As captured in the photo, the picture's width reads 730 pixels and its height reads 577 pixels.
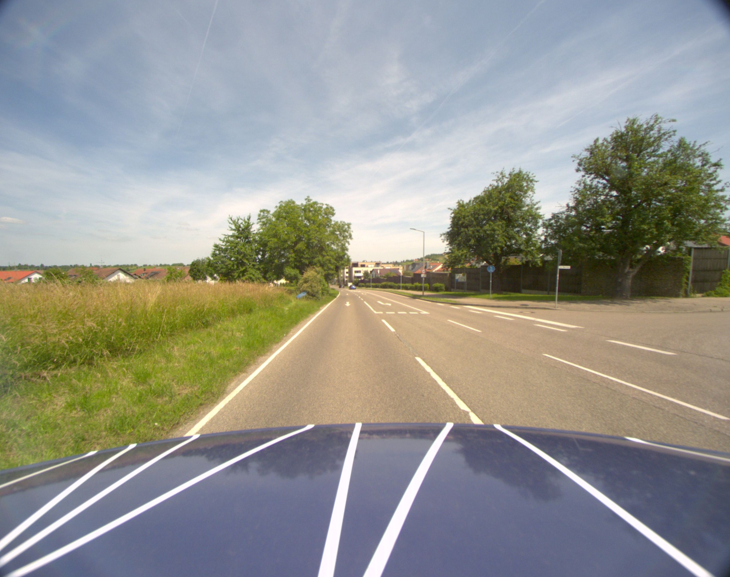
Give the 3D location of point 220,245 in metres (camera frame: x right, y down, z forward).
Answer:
(-16.75, -4.89, 30.73)

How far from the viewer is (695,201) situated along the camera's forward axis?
14.3 m

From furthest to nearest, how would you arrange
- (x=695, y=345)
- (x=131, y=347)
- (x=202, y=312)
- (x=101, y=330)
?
1. (x=695, y=345)
2. (x=202, y=312)
3. (x=131, y=347)
4. (x=101, y=330)

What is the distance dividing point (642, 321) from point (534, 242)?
1477 centimetres

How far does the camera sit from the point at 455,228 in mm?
27273

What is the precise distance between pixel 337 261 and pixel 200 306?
2542cm

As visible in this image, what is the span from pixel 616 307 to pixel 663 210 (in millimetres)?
6034

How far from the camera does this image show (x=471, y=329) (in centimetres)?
1017

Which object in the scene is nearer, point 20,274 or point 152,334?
point 152,334

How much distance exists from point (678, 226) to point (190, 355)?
907 inches

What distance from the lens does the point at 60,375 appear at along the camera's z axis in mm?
3674

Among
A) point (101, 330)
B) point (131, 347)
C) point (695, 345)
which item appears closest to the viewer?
point (101, 330)

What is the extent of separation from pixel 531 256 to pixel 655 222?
32.1ft

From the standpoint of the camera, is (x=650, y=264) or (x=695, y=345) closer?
(x=695, y=345)

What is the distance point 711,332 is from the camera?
9692mm

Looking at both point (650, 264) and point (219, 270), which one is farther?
point (219, 270)

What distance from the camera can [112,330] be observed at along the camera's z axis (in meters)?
4.45

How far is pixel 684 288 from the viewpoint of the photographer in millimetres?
18173

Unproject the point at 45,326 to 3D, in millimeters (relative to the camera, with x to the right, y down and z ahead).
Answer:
(-4873, 572, 3986)

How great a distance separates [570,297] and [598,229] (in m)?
5.67

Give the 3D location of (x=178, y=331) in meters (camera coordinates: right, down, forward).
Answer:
(-4.51, 1.03, 6.41)

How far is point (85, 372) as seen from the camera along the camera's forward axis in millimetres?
3949

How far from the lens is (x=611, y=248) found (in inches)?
683
